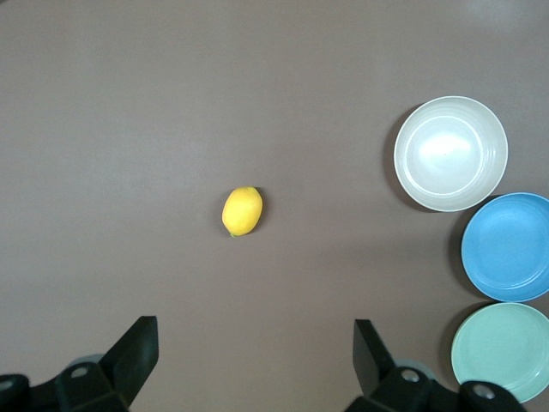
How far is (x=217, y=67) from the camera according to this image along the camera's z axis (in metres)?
0.581

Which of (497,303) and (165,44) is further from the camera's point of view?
(497,303)

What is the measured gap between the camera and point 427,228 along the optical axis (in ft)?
1.989

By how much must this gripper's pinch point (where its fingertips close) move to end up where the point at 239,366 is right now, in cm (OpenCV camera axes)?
(-6.1, 23.6, 46.5)

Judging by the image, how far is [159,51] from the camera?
578 mm

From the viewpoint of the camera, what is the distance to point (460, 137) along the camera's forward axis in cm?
58.4

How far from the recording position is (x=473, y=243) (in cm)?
59.6

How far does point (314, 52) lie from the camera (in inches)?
22.77

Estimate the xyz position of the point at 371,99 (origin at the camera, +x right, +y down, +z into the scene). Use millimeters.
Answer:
(166, -195, 586)

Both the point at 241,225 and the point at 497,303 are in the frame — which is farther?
the point at 497,303

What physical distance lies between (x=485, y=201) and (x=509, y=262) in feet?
0.395

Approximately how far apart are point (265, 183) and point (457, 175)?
0.343 meters

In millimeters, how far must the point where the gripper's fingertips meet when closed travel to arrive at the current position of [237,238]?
448

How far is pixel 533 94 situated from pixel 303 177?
17.02 inches

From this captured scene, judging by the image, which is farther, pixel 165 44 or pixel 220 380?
pixel 220 380

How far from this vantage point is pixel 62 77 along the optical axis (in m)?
0.582

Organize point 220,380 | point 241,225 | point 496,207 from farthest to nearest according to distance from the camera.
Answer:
point 220,380, point 496,207, point 241,225

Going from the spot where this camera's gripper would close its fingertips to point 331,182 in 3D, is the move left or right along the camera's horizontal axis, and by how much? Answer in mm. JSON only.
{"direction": "right", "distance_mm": 108}

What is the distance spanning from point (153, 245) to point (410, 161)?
487 mm

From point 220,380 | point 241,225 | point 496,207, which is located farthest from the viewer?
point 220,380

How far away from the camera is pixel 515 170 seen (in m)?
0.596

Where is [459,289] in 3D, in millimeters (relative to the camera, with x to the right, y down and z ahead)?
(339, 149, 615)

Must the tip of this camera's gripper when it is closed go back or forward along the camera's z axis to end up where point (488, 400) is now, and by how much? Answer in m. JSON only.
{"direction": "back", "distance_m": 0.072}

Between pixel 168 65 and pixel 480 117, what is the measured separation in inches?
21.72

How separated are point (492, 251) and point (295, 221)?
36.3 cm

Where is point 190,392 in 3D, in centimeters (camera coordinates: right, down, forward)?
(-16.8, 35.1, 63.4)

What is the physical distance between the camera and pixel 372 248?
0.609m
